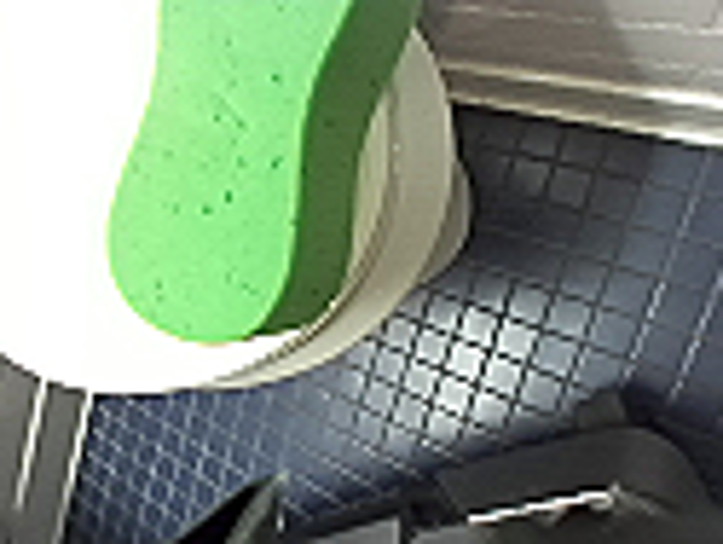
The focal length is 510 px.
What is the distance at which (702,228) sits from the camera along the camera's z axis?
58.0cm

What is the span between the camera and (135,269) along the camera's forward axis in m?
0.263

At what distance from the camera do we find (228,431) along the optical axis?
0.895 m

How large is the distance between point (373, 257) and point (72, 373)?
250 mm

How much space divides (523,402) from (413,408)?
0.515 ft

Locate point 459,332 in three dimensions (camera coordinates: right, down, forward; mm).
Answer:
(137, 85, 705)

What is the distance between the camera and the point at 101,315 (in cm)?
35.6

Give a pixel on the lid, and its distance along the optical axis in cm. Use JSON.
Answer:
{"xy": [8, 217], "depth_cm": 39.7}

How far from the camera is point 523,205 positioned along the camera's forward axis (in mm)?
668

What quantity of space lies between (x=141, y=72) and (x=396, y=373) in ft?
1.770

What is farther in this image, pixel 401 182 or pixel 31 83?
pixel 31 83

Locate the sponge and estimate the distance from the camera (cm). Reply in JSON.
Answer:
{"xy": [245, 159], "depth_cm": 22.4}

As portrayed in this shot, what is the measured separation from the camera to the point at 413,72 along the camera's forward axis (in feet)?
0.925

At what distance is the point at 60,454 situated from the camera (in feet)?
3.458

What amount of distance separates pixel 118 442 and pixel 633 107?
1070 mm

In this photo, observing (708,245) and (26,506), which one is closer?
(708,245)

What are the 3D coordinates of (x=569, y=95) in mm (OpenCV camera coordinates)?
(242, -205, 590)

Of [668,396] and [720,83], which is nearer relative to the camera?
[720,83]

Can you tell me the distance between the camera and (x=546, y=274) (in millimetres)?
655
